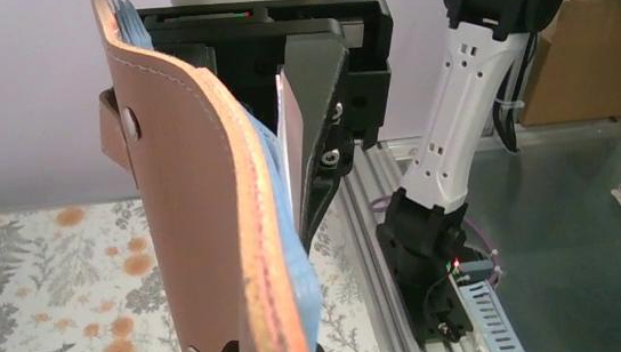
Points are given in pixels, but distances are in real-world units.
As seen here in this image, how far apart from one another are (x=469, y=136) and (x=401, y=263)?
20.5 cm

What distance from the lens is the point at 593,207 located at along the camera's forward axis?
30.69 inches

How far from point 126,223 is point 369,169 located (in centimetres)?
41.4

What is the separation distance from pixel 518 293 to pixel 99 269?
57.3 centimetres

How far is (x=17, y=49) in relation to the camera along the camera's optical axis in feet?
2.293

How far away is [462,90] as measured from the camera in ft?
1.607

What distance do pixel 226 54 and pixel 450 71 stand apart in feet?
1.223

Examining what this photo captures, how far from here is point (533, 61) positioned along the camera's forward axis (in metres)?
0.882

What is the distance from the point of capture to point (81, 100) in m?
0.765

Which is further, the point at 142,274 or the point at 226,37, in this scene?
the point at 142,274

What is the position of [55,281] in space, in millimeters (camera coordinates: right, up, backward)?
(-364, -151, -669)

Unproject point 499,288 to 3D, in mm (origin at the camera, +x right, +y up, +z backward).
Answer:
(244, -147, -661)

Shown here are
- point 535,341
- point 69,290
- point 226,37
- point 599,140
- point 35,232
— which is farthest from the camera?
point 599,140

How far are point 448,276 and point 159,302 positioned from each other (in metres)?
0.382

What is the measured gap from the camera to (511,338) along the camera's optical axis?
1.975ft

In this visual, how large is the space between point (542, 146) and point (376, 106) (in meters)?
0.807

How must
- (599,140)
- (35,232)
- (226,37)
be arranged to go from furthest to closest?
(599,140), (35,232), (226,37)

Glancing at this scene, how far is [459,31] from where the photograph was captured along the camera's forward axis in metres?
0.473

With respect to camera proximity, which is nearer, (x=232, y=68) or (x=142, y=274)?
(x=232, y=68)

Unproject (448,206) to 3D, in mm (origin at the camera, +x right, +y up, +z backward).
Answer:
(146, -33, -546)

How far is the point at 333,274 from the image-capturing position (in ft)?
2.242

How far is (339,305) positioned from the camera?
0.644m

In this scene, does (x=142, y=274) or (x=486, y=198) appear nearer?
(x=142, y=274)
